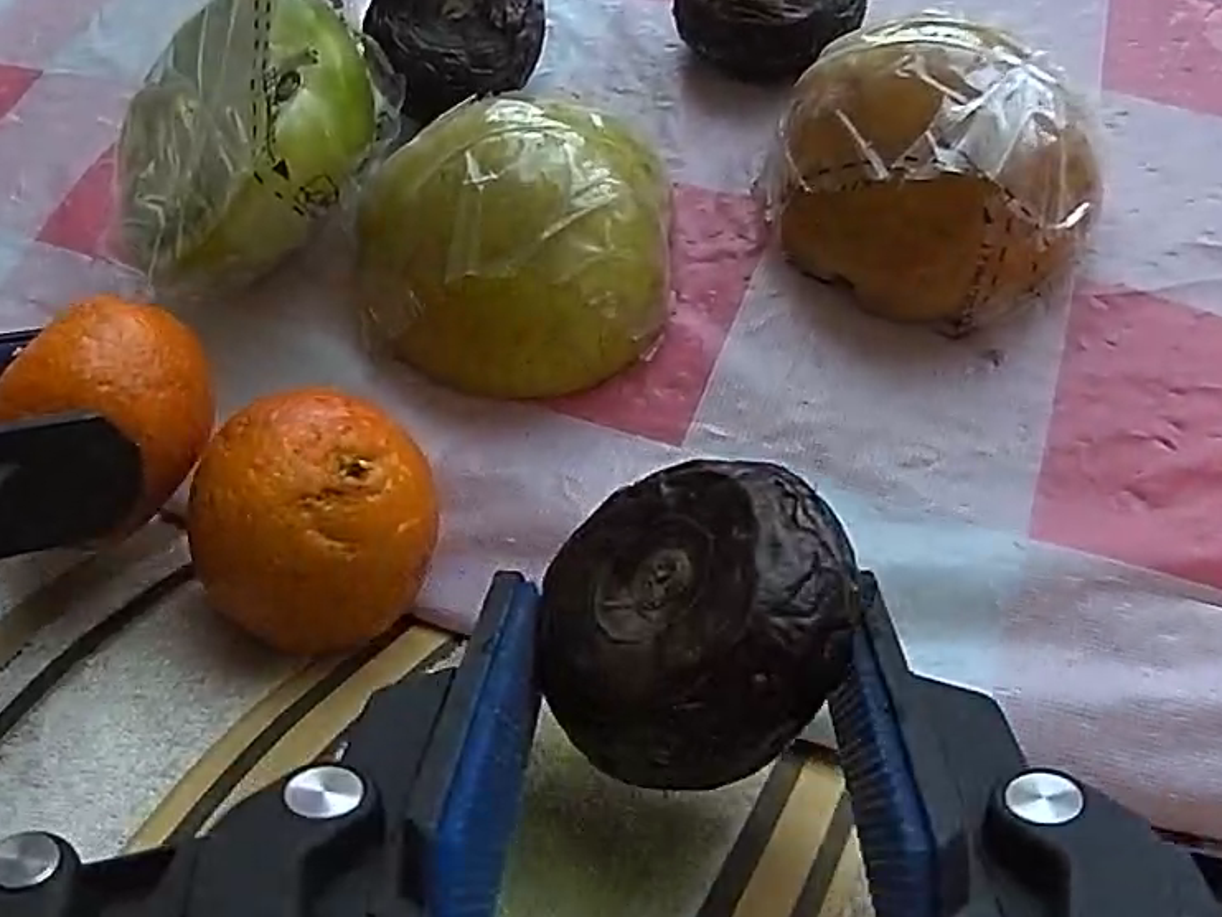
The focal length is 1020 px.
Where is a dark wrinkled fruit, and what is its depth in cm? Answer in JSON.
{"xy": [698, 612], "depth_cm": 10.2}
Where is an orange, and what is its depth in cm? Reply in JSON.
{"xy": [314, 500], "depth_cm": 13.2}
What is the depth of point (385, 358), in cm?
17.9
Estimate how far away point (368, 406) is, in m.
0.147
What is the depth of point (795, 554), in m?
0.105
